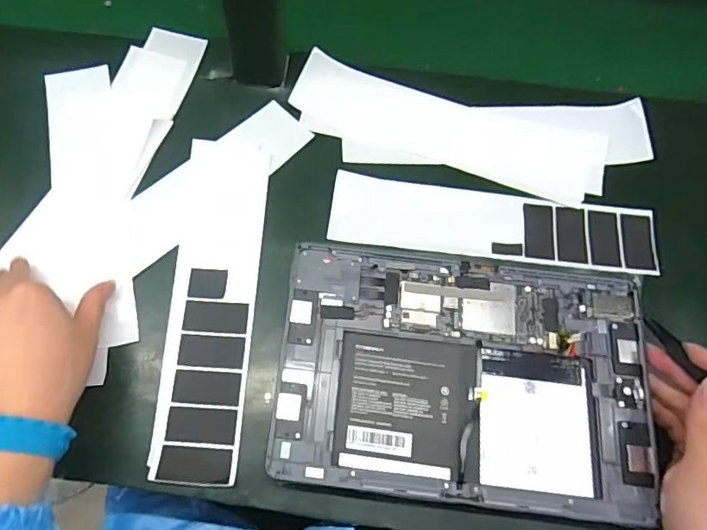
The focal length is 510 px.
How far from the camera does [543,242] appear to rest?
43.8 centimetres

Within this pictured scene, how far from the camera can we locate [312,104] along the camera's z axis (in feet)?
1.504

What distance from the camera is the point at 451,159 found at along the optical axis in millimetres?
457

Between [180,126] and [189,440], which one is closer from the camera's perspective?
[189,440]

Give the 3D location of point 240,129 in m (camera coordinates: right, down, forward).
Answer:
(-0.101, -0.122, 0.452)

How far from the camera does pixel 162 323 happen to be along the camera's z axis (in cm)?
38.7

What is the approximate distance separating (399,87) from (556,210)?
0.576 feet

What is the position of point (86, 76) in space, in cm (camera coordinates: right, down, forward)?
(-24.5, -17.3, 45.2)

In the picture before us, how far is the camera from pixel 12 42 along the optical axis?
58.4cm

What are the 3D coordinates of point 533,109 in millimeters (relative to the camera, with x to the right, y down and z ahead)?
(163, -142, 482)

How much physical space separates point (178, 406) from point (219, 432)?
3.7cm

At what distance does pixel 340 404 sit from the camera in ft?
1.154

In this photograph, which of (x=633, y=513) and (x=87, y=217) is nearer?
(x=633, y=513)

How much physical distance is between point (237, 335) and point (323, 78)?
24.3 cm

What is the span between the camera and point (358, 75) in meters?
0.472

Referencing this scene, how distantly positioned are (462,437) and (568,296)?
13.5 centimetres

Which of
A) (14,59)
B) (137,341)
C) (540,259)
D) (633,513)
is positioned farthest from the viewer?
(14,59)

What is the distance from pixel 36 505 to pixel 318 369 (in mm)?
186

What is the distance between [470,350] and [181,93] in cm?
33.4

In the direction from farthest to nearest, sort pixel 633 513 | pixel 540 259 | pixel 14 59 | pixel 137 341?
pixel 14 59
pixel 540 259
pixel 137 341
pixel 633 513

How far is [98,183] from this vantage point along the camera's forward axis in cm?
42.1

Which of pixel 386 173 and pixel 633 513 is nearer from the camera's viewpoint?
pixel 633 513

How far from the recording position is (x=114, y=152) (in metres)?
0.432
